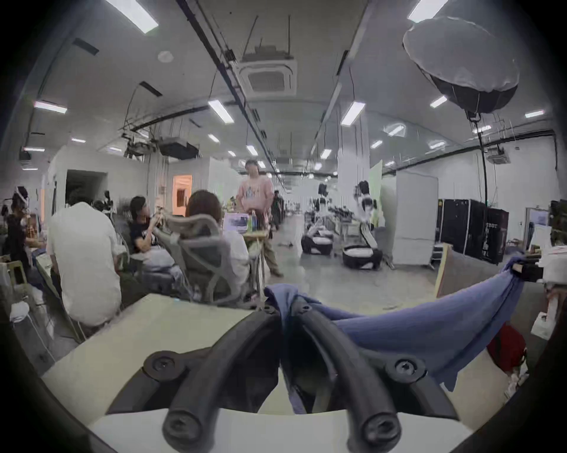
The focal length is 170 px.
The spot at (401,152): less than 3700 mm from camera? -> no
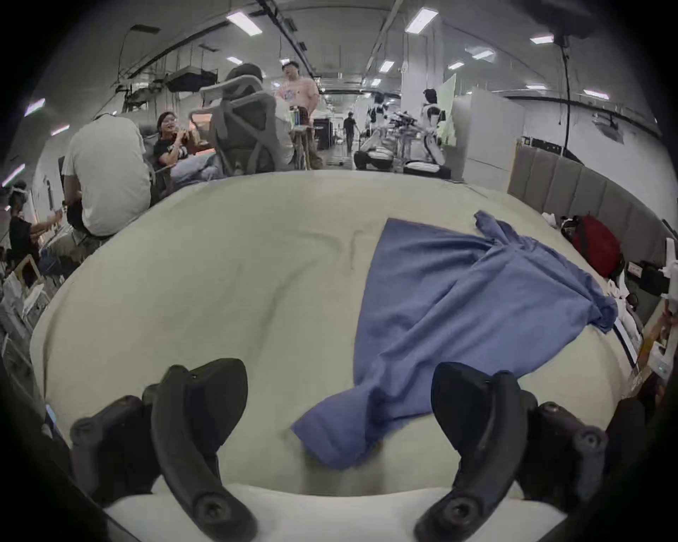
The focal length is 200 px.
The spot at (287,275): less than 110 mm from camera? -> no
